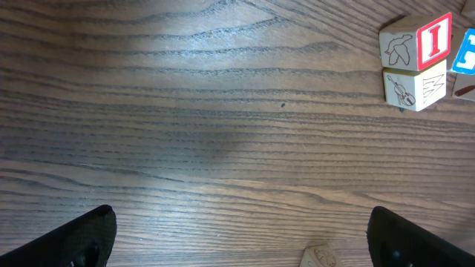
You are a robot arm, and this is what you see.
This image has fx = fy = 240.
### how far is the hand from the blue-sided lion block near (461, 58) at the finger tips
20.7 centimetres

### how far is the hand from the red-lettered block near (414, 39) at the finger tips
16.6 centimetres

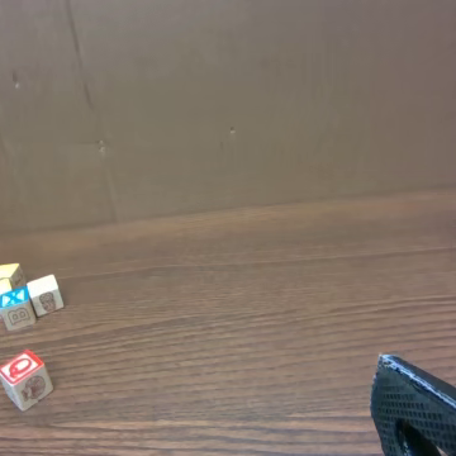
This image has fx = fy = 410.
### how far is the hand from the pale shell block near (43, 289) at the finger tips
38.0 centimetres

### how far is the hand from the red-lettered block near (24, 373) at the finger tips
27.9 centimetres

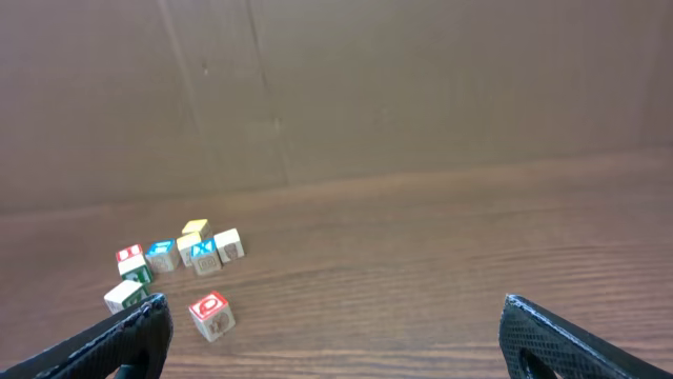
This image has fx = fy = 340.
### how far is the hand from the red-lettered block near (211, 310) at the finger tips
28.0 centimetres

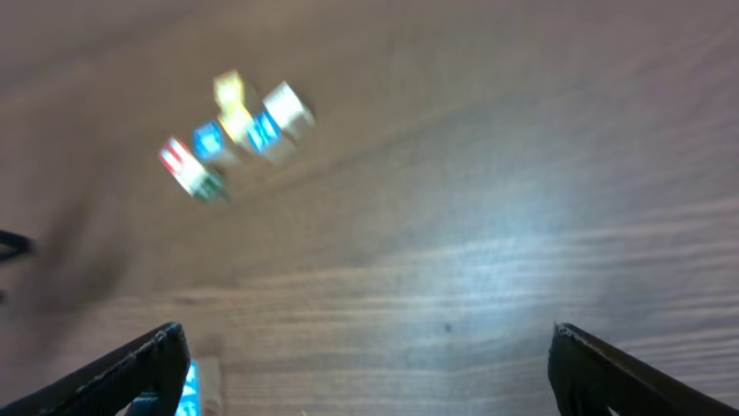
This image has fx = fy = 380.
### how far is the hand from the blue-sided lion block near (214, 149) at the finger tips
33.8 centimetres

